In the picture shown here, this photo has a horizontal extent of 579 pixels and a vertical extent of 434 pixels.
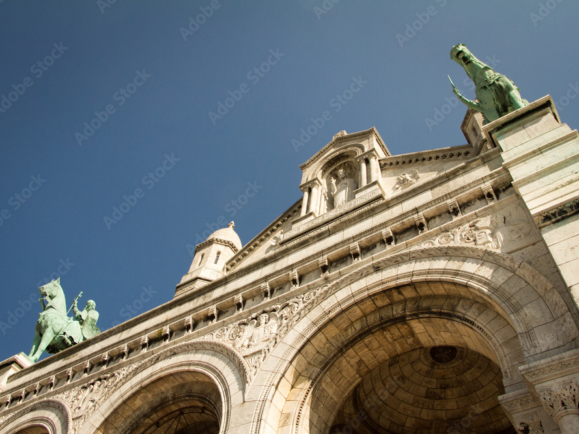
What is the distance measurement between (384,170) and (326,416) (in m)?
9.93

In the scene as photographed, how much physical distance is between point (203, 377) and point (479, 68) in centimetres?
1073

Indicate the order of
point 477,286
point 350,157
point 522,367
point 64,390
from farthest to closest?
point 350,157 → point 64,390 → point 477,286 → point 522,367

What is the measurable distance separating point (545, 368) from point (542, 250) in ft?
8.17

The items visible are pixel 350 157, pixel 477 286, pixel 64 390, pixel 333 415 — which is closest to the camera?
pixel 477 286

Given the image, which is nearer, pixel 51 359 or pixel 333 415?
pixel 333 415

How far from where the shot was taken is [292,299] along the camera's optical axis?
12.1 meters

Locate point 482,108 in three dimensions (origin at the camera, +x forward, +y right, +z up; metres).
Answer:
(13.59, 5.02, 2.83)

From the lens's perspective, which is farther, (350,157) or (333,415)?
(350,157)

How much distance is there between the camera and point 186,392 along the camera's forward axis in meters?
12.7

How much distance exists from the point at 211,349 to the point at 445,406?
6418mm

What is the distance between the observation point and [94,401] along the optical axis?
13.4m

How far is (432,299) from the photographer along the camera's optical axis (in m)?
10.5

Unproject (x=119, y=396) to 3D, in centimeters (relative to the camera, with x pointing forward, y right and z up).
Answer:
(1292, -424, -448)

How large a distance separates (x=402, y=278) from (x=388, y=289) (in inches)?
14.6

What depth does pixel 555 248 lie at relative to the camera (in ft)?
26.9

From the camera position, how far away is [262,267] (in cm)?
1377

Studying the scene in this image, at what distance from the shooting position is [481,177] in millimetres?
10997

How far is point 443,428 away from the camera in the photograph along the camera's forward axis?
13.7m

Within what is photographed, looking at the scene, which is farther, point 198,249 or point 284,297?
point 198,249

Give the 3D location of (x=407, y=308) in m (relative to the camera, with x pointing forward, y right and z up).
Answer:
(10.72, 2.43, -1.88)

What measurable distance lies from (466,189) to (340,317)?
151 inches

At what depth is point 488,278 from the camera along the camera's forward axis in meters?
9.33
